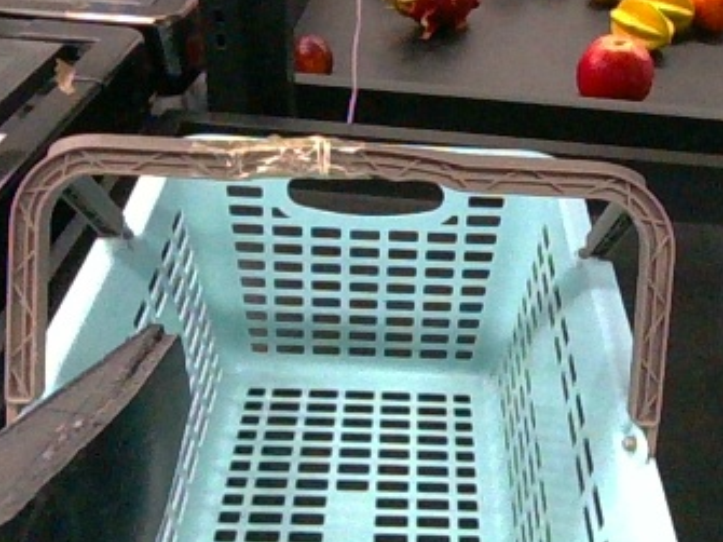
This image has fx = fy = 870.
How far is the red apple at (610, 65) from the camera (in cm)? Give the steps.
True span: about 9.1 cm
Edge pixels: (579, 63), (652, 70)
Span in pixels = sqrt((652 - 579)^2 + (70 - 63)^2) = 73 px
Distance from the camera = focal length * true span / span in pixels = 870 * 9.1 / 73 = 108.5 cm
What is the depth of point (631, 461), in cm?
39.5
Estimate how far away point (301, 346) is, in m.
0.677
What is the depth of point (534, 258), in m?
0.610
